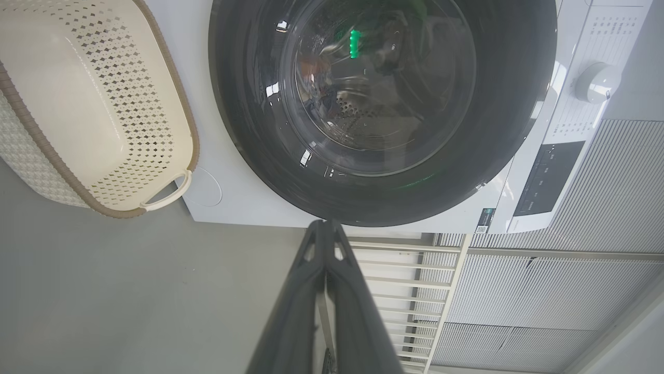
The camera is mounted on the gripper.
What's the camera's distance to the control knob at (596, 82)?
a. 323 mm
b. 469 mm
a.

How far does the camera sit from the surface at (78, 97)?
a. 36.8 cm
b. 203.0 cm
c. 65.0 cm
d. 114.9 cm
a.

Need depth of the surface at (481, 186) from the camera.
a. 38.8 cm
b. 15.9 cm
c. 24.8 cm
a.

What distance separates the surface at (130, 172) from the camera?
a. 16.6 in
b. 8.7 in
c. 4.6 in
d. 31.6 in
a.

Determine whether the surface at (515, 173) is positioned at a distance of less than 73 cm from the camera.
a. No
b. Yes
b.

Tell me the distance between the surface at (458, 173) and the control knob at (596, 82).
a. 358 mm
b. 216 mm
b.

